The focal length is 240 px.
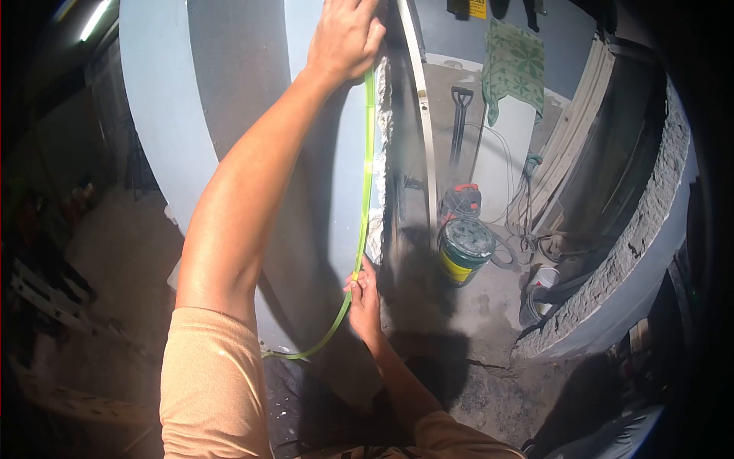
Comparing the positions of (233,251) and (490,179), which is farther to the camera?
(490,179)

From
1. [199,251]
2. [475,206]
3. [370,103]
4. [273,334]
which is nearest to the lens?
[199,251]

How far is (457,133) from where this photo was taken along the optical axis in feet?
4.606

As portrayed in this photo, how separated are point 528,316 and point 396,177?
118.0cm

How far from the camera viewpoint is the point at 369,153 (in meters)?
0.366

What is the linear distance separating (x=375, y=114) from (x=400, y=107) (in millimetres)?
1276

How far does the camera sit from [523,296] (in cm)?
107.7

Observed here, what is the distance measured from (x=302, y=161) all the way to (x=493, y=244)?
107.4cm

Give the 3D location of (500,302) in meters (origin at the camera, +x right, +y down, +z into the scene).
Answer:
(0.881, 0.374, 1.096)

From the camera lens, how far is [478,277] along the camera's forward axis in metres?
1.271

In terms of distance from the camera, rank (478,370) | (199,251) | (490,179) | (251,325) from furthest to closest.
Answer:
(490,179)
(478,370)
(251,325)
(199,251)

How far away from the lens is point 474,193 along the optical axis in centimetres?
128.8

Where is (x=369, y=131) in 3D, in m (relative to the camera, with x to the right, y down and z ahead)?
(0.036, -0.164, 0.338)

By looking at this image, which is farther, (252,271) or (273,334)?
(273,334)

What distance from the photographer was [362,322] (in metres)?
0.473

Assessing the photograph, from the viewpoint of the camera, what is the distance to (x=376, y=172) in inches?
15.39

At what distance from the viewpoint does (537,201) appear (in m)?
1.293

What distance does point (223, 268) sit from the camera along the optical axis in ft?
0.588

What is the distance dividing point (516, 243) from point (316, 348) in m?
1.550

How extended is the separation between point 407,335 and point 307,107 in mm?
1112

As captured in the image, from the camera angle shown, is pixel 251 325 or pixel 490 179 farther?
pixel 490 179

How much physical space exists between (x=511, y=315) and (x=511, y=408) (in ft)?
1.757

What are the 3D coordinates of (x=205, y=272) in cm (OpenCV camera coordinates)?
(-11.7, 2.9, 16.9)
